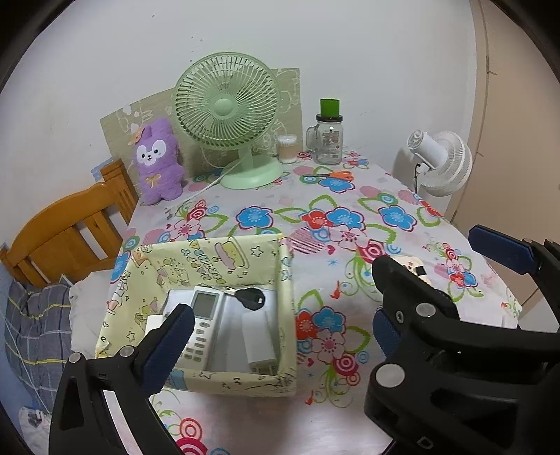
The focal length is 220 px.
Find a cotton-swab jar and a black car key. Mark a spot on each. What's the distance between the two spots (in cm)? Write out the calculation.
Cotton-swab jar: pixel (287, 148), depth ≈ 56.4 cm
Black car key: pixel (249, 297), depth ≈ 26.5 cm
Gap in the image plane ≈ 34.1 cm
Depth gap = 56.4 - 26.5 = 29.9 cm
Total distance = √(gap in the image plane² + depth gap²) = √(34.1² + 29.9²) = 45.4 cm
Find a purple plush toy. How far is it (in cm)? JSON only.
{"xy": [157, 161], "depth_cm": 44.4}
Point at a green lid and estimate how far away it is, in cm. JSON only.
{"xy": [329, 108], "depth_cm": 46.0}
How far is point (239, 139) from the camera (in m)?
0.40
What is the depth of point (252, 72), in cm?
29.7
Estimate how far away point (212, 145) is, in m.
0.40
